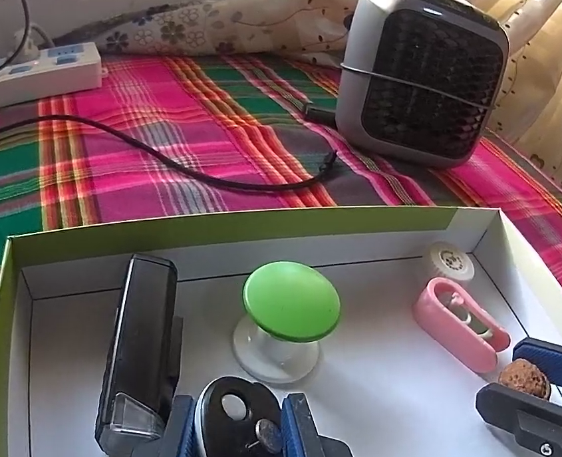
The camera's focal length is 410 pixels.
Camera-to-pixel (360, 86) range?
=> about 26.7cm
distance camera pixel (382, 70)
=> about 25.6cm
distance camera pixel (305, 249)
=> about 17.8cm
